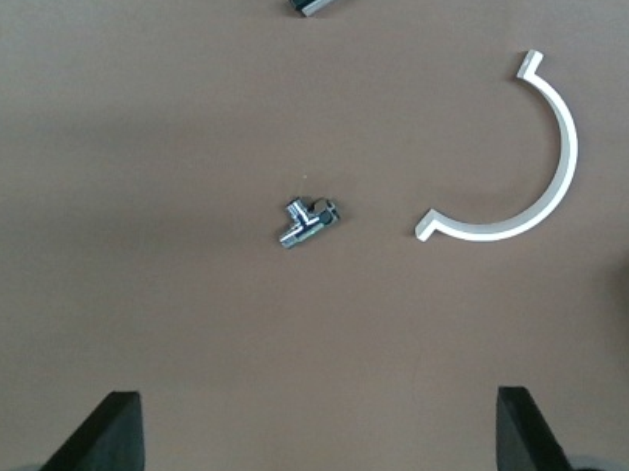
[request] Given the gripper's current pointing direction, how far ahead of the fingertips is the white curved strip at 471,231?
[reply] Approximately 384 millimetres.
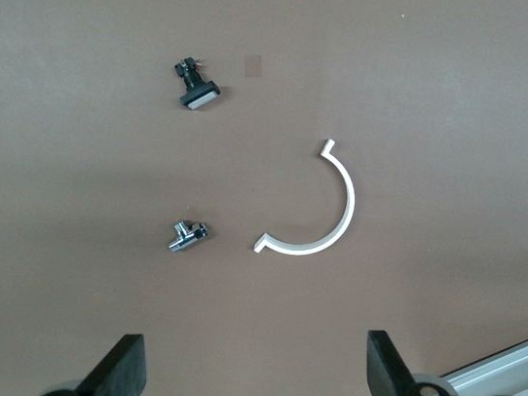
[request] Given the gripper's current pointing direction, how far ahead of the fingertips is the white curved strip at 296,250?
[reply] Approximately 389 millimetres.
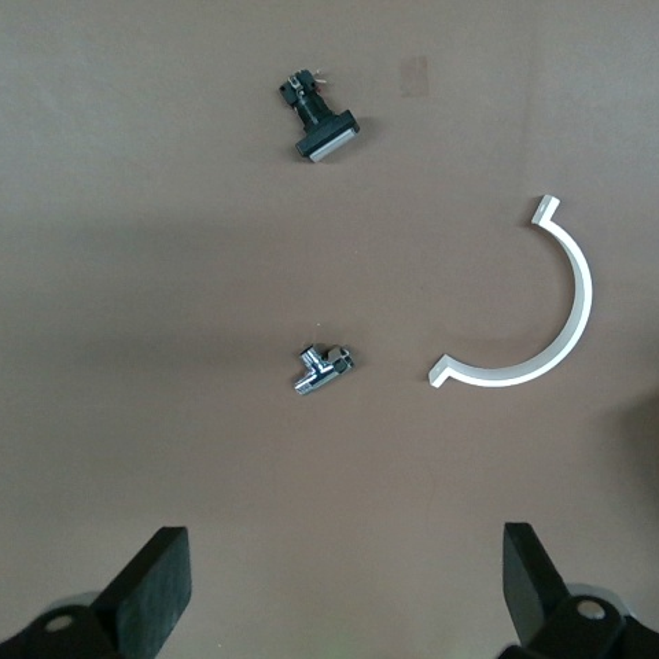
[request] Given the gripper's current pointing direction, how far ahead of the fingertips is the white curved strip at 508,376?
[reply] Approximately 329 millimetres.
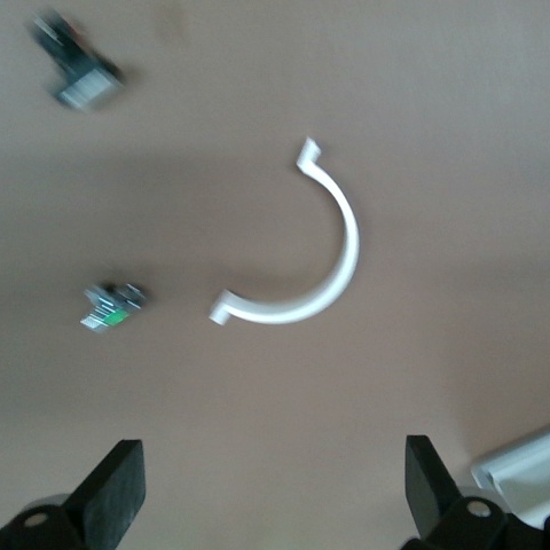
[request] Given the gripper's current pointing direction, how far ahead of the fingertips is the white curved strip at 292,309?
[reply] Approximately 281 millimetres.
